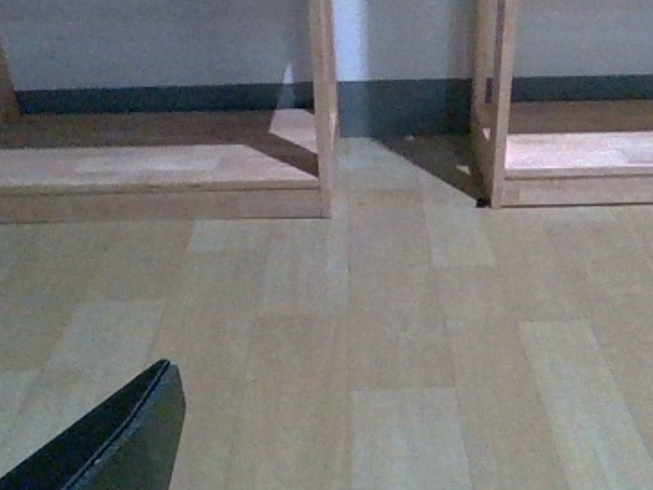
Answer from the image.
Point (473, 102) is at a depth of 134 cm.
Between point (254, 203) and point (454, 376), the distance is 48 cm.
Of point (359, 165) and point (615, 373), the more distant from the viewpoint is point (359, 165).
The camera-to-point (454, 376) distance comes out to 84 cm.
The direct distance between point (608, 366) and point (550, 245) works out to 28 cm.
